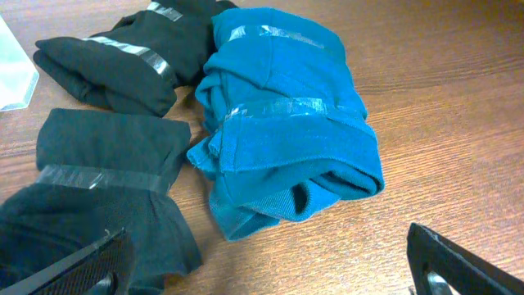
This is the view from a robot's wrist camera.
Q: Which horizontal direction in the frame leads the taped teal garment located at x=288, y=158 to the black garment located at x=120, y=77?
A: Left.
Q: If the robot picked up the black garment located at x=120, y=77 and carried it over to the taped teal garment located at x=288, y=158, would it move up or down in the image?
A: Down.
